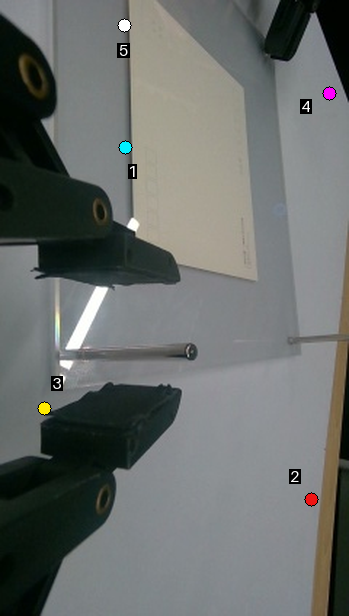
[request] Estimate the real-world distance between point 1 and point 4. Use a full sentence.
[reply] Measured point to point, point 1 and point 4 are 477mm apart.
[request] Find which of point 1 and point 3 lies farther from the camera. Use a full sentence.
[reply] Looking at point 1 and point 3, the one further back is point 1.
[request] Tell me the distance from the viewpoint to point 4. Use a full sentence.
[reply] Point 4 lies at roughly 494mm from the camera.
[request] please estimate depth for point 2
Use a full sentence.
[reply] Seen from the camera, point 2 lies at a depth of 313mm.
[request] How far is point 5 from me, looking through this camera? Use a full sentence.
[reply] Point 5 sits 197mm from the camera.
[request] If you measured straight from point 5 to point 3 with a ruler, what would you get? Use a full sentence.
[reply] distance from point 5 to point 3 is roughly 231mm
